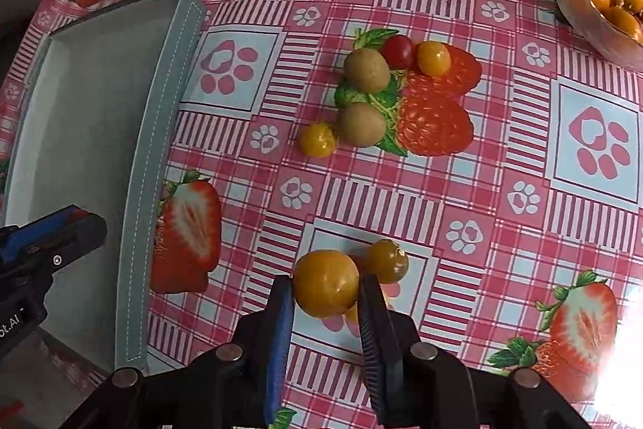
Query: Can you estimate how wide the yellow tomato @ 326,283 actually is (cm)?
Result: I'd put it at 2 centimetres.
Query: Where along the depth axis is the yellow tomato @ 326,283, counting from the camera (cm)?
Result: It's roughly 11 centimetres from the lens.
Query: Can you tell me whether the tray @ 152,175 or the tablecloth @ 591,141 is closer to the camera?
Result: The tablecloth, by the look of it.
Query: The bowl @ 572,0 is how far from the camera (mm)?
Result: Roughly 142 millimetres.
